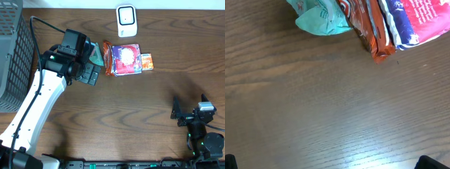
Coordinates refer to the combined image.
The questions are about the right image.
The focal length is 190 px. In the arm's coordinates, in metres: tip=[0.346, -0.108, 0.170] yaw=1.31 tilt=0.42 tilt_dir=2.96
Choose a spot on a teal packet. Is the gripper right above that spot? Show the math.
Teal packet: at (317, 12)
Going straight down, the gripper lands at: (328, 118)
Error right in the picture ≈ -0.013 m
Error up in the picture ≈ 0.131 m
Picture right, in the arm's axes = (cos(yaw), sin(yaw)) = (cos(1.31), sin(1.31)) = (0.258, 0.966)
Picture up, in the arm's axes = (-sin(yaw), cos(yaw)) = (-0.966, 0.258)
Move = error right × picture right + error up × picture up = -0.013 × (0.258, 0.966) + 0.131 × (-0.966, 0.258) = (-0.130, 0.021) m
Goal = tip + move = (0.346, -0.108) + (-0.130, 0.021) = (0.216, -0.087) m
Distance to move = √((-0.130)² + 0.021²) = 0.132 m
Lined up (within 0.02 m)? 0.132 ≥ 0.02, so no
